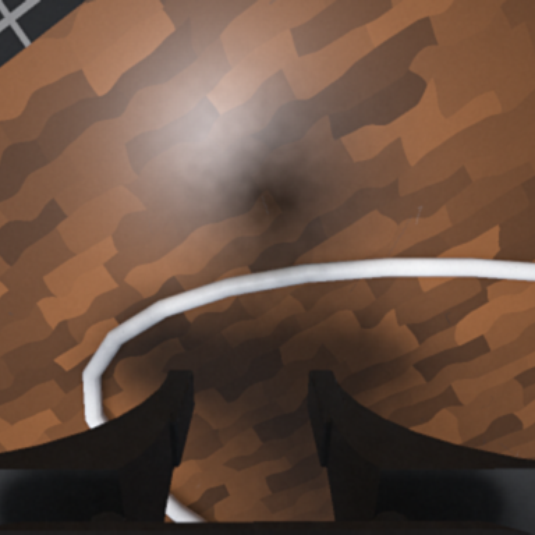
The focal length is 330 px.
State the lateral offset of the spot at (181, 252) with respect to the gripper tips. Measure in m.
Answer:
left by 0.024 m
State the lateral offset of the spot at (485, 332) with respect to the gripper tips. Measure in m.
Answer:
right by 0.091 m
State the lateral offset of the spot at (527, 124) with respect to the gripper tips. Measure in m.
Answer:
right by 0.090 m
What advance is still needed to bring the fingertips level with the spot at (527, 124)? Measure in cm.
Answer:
3.7 cm
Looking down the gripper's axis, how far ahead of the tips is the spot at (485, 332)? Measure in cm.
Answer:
3.6 cm
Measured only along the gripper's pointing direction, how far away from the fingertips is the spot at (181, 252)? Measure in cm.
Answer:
3.4 cm
